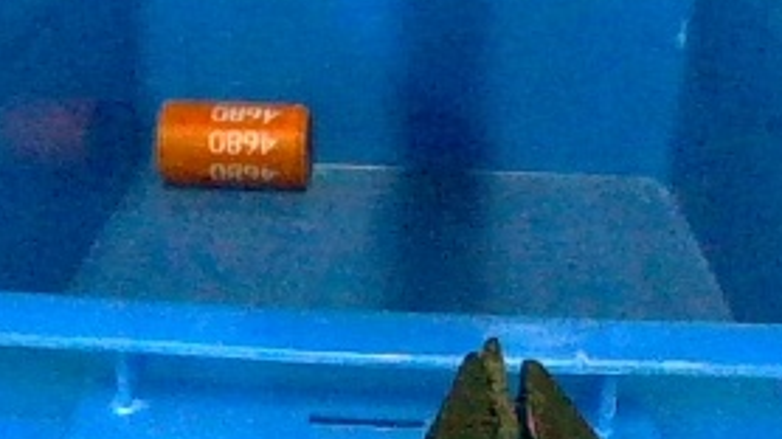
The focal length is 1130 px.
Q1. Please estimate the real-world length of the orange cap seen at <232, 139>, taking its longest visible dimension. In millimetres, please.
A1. about 81 millimetres

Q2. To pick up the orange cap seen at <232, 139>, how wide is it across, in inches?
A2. about 1.7 inches

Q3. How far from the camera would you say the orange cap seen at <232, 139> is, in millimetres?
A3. about 588 millimetres

